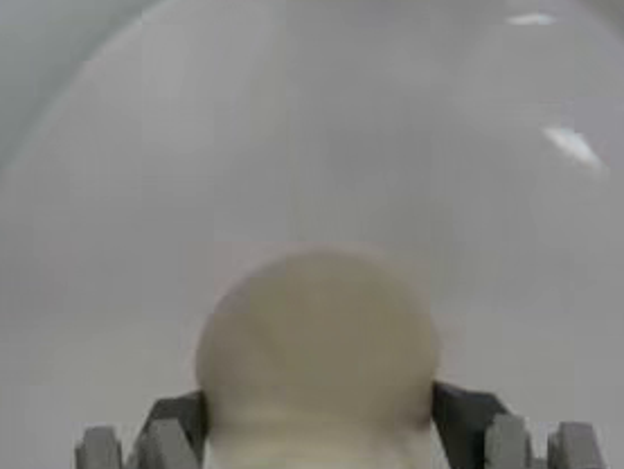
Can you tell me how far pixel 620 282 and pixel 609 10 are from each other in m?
0.115

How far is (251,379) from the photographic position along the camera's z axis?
0.219 metres

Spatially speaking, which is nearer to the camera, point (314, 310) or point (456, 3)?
point (314, 310)

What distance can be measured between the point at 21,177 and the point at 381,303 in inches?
5.15

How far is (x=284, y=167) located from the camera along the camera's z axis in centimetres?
28.6

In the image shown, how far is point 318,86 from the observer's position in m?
0.283

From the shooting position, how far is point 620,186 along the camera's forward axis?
308 millimetres

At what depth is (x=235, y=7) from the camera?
0.869 ft

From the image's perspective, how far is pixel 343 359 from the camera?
223mm

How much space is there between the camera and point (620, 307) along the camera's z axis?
31.6 cm

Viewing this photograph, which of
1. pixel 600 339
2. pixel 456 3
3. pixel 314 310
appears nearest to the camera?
pixel 314 310

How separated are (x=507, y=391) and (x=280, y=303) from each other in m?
0.133

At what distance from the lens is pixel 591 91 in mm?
299

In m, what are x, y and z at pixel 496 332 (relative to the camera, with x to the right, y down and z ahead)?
(0.076, 0.041, 0.310)

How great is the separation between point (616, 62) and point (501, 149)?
55mm

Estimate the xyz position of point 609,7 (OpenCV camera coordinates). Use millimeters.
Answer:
(126, -96, 317)

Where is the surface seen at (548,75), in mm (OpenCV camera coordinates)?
(93, -63, 296)

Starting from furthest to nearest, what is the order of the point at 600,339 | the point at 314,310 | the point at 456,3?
the point at 600,339, the point at 456,3, the point at 314,310

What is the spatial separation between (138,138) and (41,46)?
5.2cm

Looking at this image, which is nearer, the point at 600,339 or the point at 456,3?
the point at 456,3

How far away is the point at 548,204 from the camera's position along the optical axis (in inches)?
12.13

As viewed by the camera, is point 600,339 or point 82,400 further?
point 600,339
